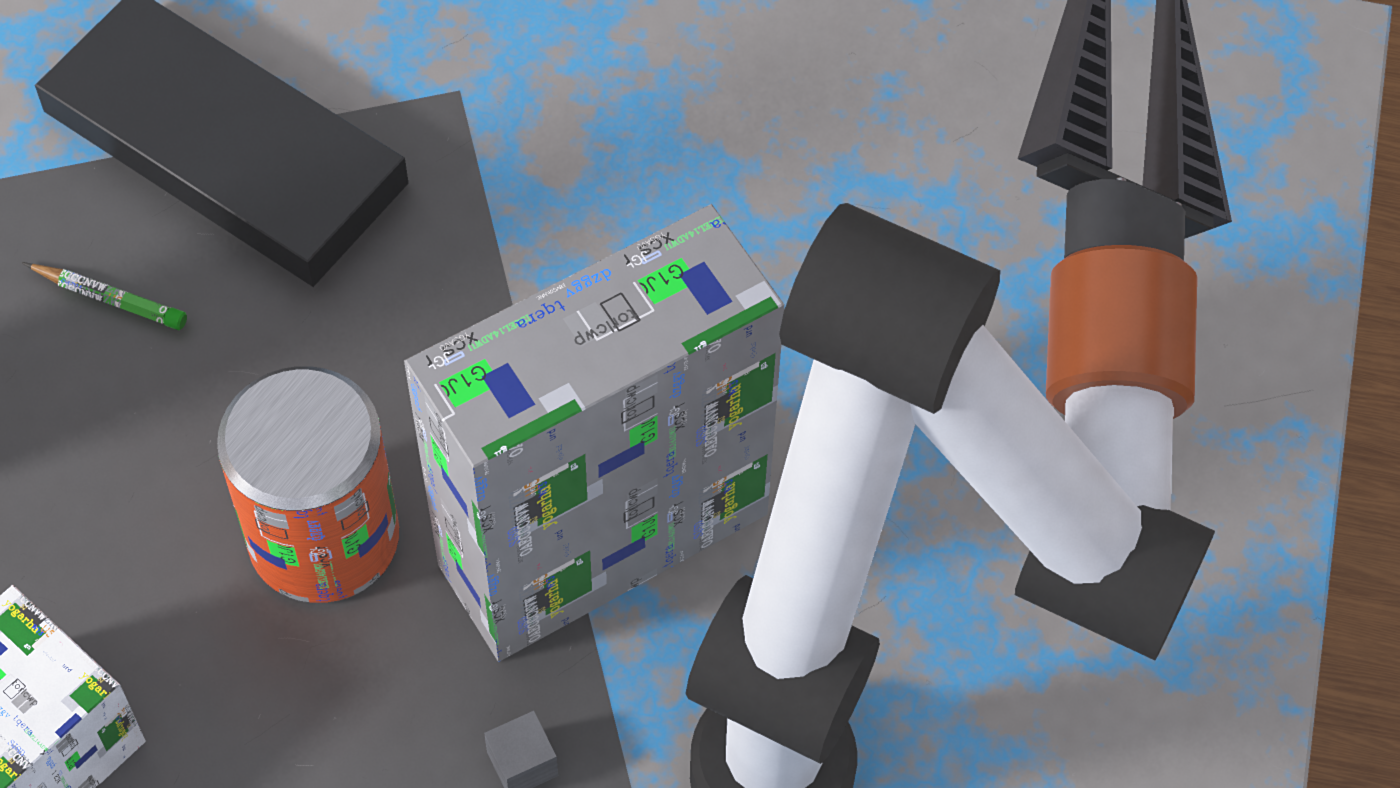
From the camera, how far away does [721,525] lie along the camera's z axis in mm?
1308

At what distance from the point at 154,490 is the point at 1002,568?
0.419 metres

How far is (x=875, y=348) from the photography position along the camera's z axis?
3.225 ft

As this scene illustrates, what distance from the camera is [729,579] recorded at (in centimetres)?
131.4

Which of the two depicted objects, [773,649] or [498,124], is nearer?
[773,649]

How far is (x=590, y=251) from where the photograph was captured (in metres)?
1.402

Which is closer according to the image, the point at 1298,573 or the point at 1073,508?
the point at 1073,508

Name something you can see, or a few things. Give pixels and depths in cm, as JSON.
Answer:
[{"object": "box", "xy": [224, 136], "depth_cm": 140.2}, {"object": "can", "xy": [310, 483], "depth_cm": 121.2}]

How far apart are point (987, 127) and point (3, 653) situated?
581 mm

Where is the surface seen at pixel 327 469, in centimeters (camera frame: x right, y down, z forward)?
(-16.8, 3.4, 121.6)

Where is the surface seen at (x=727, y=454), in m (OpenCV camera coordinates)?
(0.013, 0.028, 1.244)

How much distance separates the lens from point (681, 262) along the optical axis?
3.803 ft

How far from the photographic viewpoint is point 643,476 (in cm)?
121.2

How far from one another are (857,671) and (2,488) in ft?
1.526

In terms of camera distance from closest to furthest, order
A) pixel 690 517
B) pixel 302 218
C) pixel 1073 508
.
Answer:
pixel 1073 508
pixel 690 517
pixel 302 218

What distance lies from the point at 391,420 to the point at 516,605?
0.497 feet

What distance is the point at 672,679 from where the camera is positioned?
128.8cm

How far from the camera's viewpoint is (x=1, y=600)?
1225 millimetres
